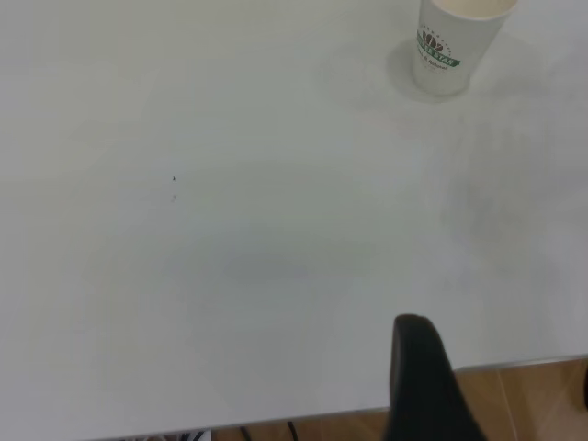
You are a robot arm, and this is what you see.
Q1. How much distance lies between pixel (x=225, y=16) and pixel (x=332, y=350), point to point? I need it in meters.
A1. 0.398

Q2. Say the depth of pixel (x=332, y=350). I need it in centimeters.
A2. 48.2

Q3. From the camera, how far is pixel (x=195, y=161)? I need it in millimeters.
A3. 562

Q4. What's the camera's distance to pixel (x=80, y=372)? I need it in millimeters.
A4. 474

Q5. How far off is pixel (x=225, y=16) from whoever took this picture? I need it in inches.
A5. 25.3

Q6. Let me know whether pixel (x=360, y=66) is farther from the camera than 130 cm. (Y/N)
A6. N

